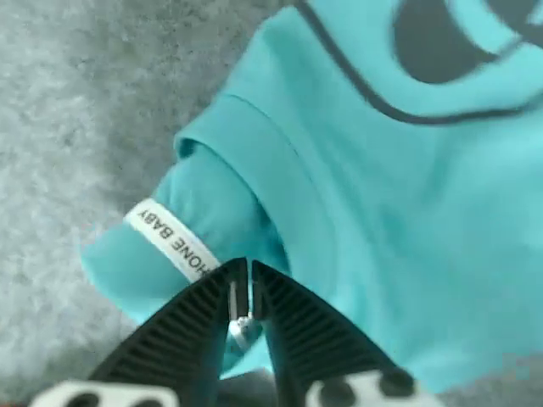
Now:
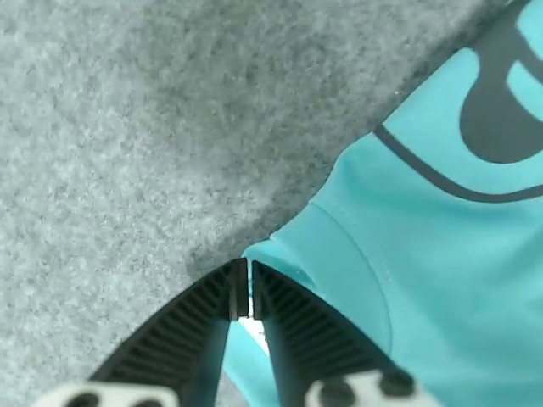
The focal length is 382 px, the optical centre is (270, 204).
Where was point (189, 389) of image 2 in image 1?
on the gripper
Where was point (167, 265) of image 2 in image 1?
[40, 158]
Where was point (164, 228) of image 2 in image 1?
[28, 112]
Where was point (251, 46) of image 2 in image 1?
out of view
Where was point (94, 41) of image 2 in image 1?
out of view
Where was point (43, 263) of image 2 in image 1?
out of view
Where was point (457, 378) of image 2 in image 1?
[356, 256]
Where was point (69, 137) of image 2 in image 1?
out of view
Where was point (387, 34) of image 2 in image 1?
out of view
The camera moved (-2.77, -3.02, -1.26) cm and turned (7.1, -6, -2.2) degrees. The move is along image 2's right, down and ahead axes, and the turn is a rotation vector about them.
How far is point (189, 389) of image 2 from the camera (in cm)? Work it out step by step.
In image 1: it moves with the camera, so can't triangulate
Estimated depth ~ 7.7 cm
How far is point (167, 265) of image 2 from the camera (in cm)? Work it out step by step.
In image 1: (40, 158)
Lens distortion: small
With the camera's turn undone = (40, 158) rotated by (-7.1, 6, 2.2) degrees = (94, 199)
Shift in x = 94 - 167 = -73 px
Pixels from centre = 94 - 270 = -176 px
Depth = (focal length * move right - pixels from centre * move ahead) / shift = (382 * (-2.77) - (-176) * (-1.26)) / (-73) = (-1058.14 - 221.76) / (-73) = -1279.9 / (-73) = 17.5 cm
